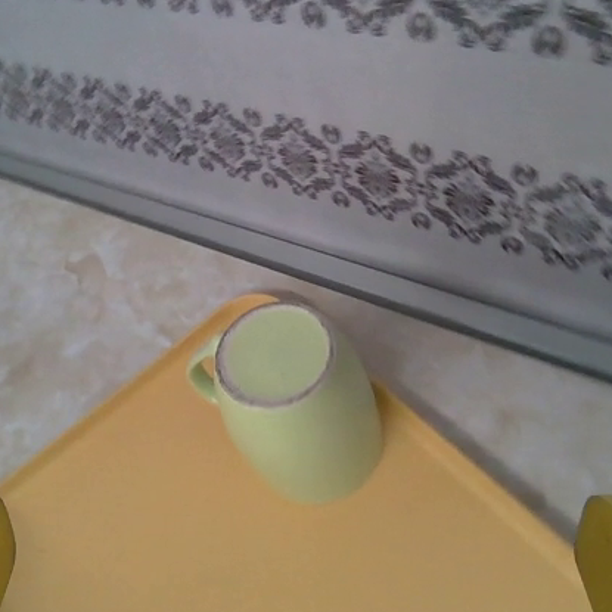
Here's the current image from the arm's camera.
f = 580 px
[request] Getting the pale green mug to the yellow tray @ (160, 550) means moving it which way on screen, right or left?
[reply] Left.
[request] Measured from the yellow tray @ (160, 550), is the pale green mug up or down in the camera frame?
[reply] Up.
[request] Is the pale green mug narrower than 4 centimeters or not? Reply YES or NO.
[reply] NO.
